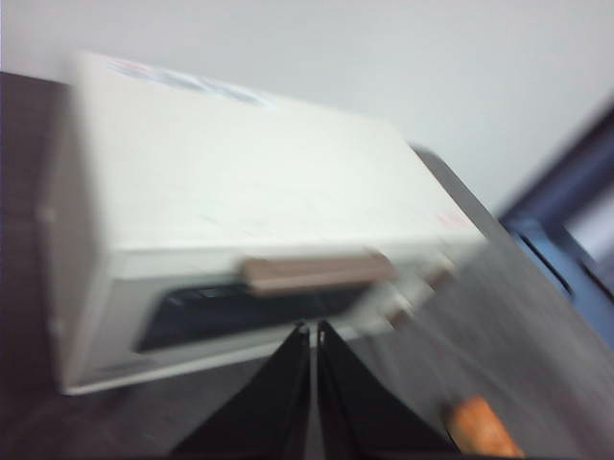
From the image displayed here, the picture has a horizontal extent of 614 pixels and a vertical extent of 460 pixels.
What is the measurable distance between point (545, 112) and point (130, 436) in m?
1.31

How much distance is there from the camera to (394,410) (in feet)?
0.25

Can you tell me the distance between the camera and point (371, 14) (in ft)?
2.49

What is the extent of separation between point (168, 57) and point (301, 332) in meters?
0.67

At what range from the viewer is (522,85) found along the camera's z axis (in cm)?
110.8

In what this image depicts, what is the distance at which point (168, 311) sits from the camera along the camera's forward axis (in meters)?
0.30

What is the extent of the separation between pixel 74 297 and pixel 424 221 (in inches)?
11.47

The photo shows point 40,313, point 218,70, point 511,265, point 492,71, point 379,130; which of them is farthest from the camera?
point 492,71

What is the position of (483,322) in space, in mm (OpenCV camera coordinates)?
(276, 151, 715)

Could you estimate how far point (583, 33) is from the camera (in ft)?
3.41

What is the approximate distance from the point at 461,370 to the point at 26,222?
564mm

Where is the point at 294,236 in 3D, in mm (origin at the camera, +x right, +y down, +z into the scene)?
(-14, 4, 302)

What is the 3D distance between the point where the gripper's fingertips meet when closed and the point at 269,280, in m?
0.16

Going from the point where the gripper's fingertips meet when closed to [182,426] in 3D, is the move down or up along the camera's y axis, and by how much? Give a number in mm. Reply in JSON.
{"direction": "down", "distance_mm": 142}

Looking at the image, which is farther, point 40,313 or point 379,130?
point 379,130

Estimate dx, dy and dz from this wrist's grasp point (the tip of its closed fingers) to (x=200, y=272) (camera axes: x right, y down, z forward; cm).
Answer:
(-7.4, -0.3, 15.4)

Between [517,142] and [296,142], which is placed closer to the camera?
[296,142]

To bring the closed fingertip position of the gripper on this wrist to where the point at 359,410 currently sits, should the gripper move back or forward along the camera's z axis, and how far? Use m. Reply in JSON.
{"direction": "back", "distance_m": 0.048}

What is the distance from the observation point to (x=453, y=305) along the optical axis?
0.71m

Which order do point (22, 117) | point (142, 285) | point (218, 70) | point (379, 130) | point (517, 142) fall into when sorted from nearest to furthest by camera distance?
point (142, 285)
point (379, 130)
point (22, 117)
point (218, 70)
point (517, 142)

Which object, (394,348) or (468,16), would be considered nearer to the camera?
(394,348)

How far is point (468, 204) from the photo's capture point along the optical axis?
3.404 ft

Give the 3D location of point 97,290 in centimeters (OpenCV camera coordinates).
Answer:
(-12.6, 3.5, 25.4)

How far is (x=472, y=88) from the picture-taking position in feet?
3.39

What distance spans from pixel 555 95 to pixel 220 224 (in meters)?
1.24

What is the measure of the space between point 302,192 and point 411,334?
0.35m

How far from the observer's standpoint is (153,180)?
10.82 inches
